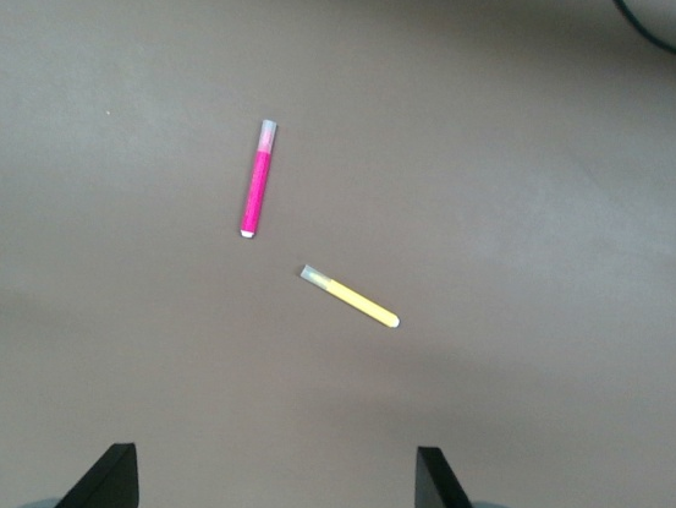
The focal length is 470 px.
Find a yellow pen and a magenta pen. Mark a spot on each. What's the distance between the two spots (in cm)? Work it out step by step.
Yellow pen: pixel (314, 277), depth: about 56.7 cm
Magenta pen: pixel (252, 211), depth: about 54.7 cm
Gap across the image: about 10.5 cm
Depth gap = 56.7 - 54.7 = 2.0 cm
Total distance = sqrt(gap across the image^2 + depth gap^2) = sqrt(10.5^2 + 2.0^2) = 10.7 cm
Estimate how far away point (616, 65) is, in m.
0.547
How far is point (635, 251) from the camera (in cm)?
58.3
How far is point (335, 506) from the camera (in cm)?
61.7
